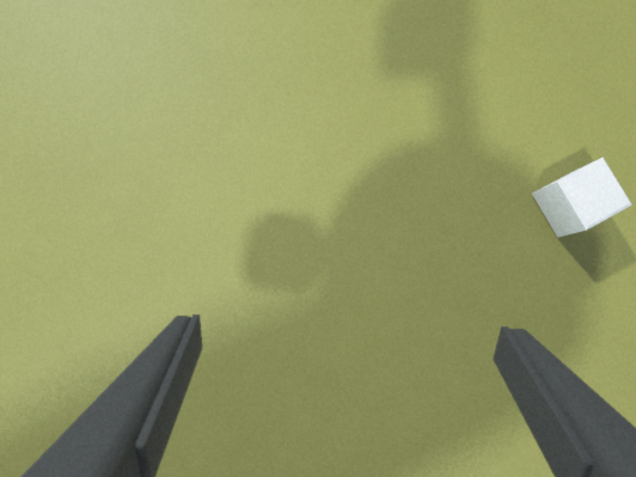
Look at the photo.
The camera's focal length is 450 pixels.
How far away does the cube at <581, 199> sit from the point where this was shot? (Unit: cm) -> roughly 17.0 cm
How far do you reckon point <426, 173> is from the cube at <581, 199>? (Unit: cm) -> roughly 5.8 cm
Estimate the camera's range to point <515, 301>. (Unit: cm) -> roughly 18.4 cm
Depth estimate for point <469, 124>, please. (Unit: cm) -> roughly 19.5 cm
